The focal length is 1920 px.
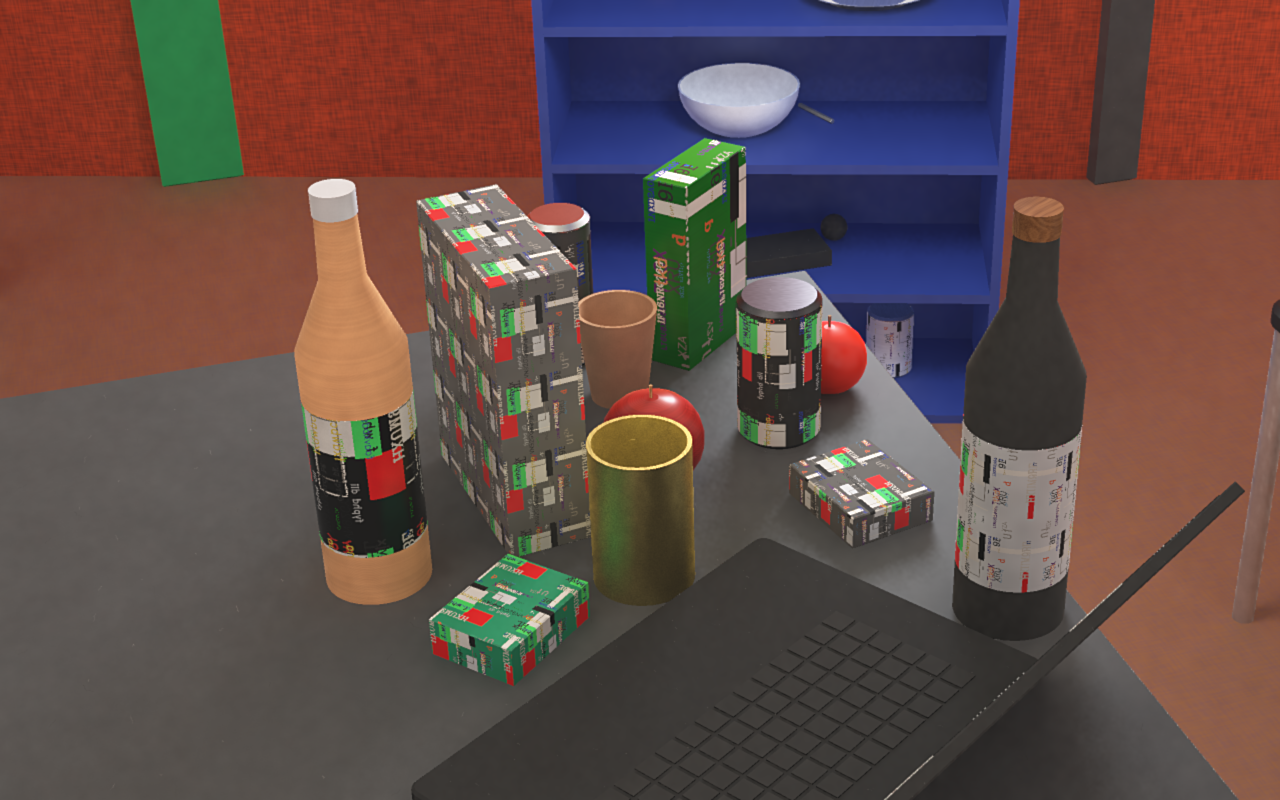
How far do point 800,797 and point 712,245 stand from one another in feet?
1.92

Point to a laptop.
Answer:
[770, 693]

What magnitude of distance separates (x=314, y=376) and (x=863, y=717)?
0.42 meters

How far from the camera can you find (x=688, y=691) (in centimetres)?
123.6

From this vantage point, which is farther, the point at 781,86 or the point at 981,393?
the point at 781,86

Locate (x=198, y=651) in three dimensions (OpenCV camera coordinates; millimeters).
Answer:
(-301, 171, 1310)

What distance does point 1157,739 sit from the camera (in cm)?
119.8

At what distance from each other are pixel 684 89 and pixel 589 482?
1.71 m

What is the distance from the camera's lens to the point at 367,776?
1.19m

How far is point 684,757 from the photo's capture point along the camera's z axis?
1.18 m

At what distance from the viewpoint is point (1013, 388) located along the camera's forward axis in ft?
3.93

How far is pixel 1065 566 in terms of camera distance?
1.28 meters

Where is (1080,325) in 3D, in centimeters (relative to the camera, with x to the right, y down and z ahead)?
(74.9, -12.7, 326.8)

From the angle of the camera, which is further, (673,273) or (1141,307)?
(1141,307)

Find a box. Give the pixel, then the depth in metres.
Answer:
[507,367], 1.316 metres

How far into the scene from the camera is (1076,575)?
2.65 meters

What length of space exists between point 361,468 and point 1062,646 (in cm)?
52.0

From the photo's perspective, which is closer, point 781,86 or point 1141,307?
point 781,86

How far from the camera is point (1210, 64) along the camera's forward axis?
3.65 metres
